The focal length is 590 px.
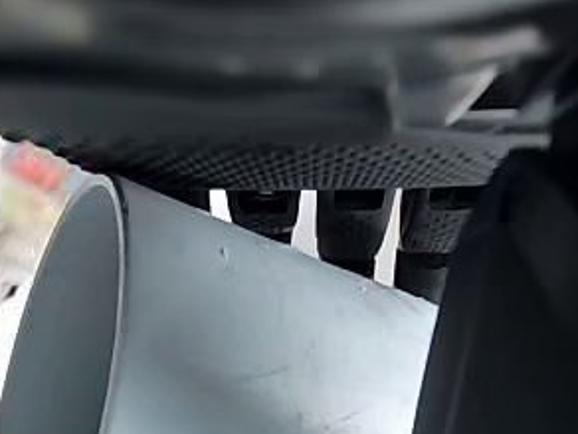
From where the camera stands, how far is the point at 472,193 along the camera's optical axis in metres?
0.115

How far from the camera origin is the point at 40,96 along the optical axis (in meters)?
0.065

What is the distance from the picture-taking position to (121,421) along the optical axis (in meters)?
0.074

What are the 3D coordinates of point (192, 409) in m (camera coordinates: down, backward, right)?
(0.027, -0.079, -0.013)

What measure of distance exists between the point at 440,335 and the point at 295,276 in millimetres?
39

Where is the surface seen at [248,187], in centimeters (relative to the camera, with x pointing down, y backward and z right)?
(-0.5, -10.5, -0.7)

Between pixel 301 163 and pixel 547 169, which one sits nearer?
pixel 547 169

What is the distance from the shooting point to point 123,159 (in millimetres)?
97

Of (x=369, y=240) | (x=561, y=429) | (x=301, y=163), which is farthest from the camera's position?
(x=369, y=240)

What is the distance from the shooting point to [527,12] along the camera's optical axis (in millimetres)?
52

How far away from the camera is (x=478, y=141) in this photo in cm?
7.0

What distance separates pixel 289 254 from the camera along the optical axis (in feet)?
0.343

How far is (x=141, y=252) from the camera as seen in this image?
0.279 feet

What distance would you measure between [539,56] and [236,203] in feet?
0.279

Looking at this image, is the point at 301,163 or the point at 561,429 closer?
the point at 561,429

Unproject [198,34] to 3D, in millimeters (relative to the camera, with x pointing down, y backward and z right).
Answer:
(-15, -55, -8)

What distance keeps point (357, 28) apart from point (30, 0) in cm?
2.7

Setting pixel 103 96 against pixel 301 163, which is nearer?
pixel 103 96

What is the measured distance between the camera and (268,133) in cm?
6.7

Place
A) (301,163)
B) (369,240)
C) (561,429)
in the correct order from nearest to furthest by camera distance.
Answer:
(561,429)
(301,163)
(369,240)

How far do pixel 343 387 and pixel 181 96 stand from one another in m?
0.052
